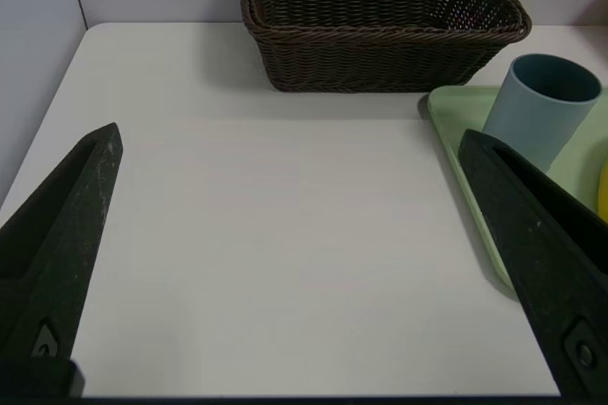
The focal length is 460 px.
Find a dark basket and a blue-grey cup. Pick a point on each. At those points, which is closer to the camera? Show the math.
Dark basket: pixel (341, 30), depth ≈ 44.8 cm
Blue-grey cup: pixel (540, 127), depth ≈ 38.1 cm
Depths: 38.1 < 44.8
Answer: blue-grey cup
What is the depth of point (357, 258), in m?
0.381
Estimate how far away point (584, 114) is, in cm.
36.9
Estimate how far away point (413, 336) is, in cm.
33.4
